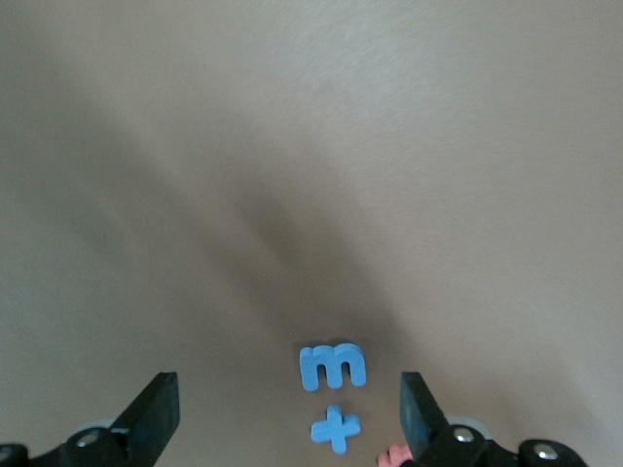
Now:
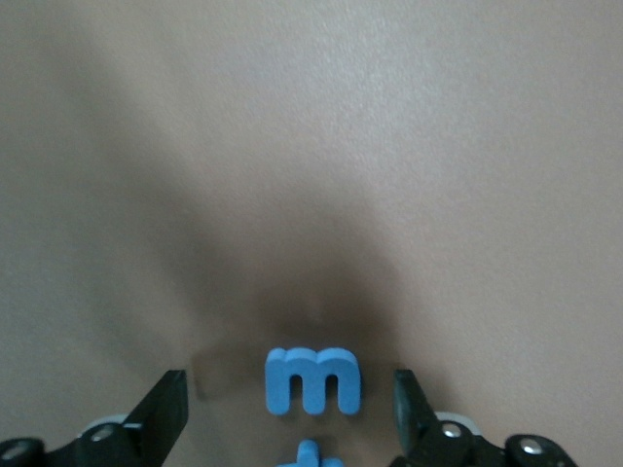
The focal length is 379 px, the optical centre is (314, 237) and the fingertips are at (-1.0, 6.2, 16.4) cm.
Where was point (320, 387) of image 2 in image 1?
[338, 370]
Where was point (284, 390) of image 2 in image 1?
[314, 375]
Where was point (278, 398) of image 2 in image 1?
[310, 380]
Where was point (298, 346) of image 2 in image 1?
[320, 344]
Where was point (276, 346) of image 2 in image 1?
[305, 345]
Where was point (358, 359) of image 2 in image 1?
[363, 349]
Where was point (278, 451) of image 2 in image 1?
[314, 413]
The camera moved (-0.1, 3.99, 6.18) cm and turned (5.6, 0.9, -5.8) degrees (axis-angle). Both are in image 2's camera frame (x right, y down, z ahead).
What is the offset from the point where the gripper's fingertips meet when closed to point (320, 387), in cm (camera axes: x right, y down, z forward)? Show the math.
In image 1: (338, 370)
Lens distortion: small
With the camera's turn undone = (338, 370) rotated by (-5.6, -0.9, 5.8) degrees = (317, 415)
Disparity in y = 415 - 387 = 28 px
Pixels from centre = 415 - 237 = 178 px
Depth = (focal length * move down - pixels from centre * move ahead) / disparity = (379 * 3.99 - 178 * 6.18) / 28 = (1512.21 - 1100.04) / 28 = 412.17 / 28 = 14.7 cm
Right of the camera = (x - centre x) * depth / focal length = (320 - 314) * 14.7 / 379 = 0.2 cm
Down from the camera = (y - centre y) * depth / focal length = (387 - 237) * 14.7 / 379 = 5.8 cm
Offset = (right, down, depth) - fingertips = (0.2, 5.8, 14.7) - (-1.0, 6.2, 16.4) = (1.2, -0.4, -1.7) cm
Between the fingers? yes
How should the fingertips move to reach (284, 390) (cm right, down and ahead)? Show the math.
In image 1: (314, 375)
Lens distortion: small
With the camera's turn undone = (314, 375) rotated by (-5.6, -0.9, 5.8) degrees = (291, 418)
Disparity in y = 418 - 390 = 28 px
Pixels from centre = 418 - 237 = 181 px
Depth = (focal length * move down - pixels from centre * move ahead) / disparity = (379 * 3.99 - 181 * 6.18) / 28 = (1512.21 - 1118.58) / 28 = 393.63 / 28 = 14.1 cm
Right of the camera = (x - centre x) * depth / focal length = (284 - 314) * 14.1 / 379 = -1.1 cm
Down from the camera = (y - centre y) * depth / focal length = (390 - 237) * 14.1 / 379 = 5.7 cm
Offset = (right, down, depth) - fingertips = (-1.1, 5.7, 14.1) - (-1.0, 6.2, 16.4) = (-0.1, -0.5, -2.3) cm
Between the fingers? yes
